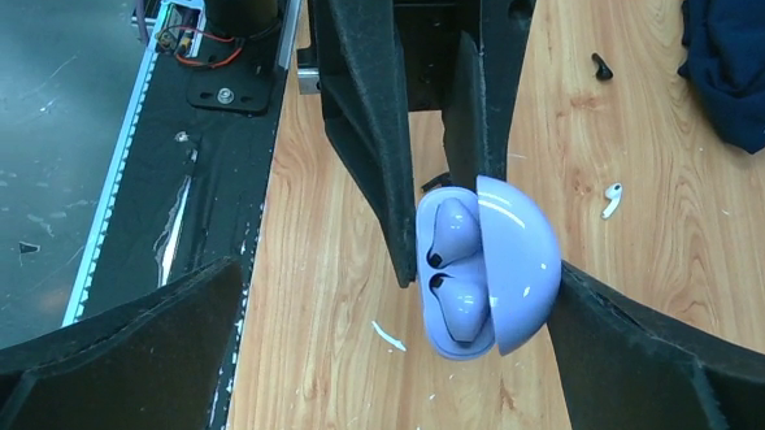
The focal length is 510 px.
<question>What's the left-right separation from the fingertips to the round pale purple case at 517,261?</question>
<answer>1.3 in right</answer>
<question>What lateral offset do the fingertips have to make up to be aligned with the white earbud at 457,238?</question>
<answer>0.7 in right</answer>
